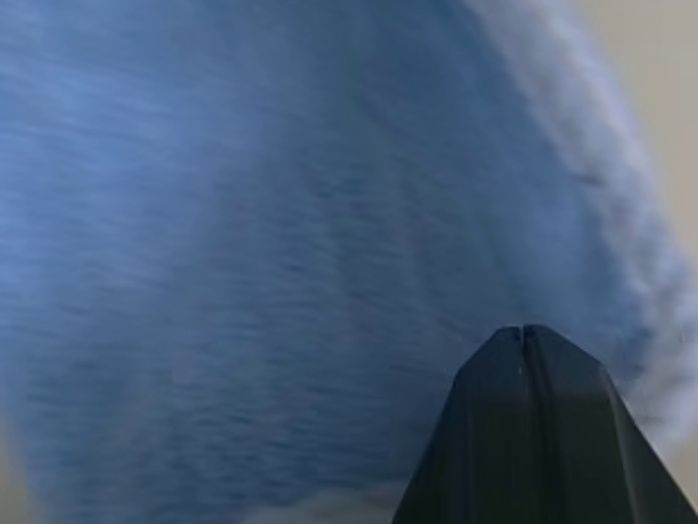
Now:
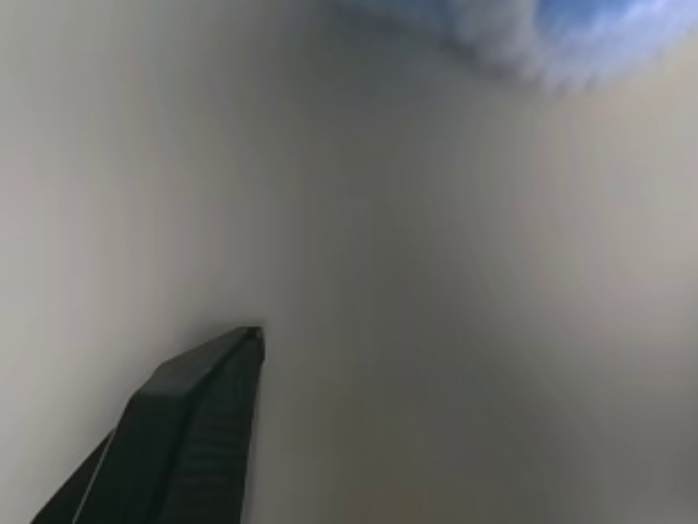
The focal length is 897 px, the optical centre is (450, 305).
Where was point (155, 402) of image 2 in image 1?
on the gripper
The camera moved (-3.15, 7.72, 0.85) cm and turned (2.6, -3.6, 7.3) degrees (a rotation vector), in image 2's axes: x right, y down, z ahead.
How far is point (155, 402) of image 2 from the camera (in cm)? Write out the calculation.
Match in image 1: it moves with the camera, so can't triangulate
Depth ≈ 10.1 cm
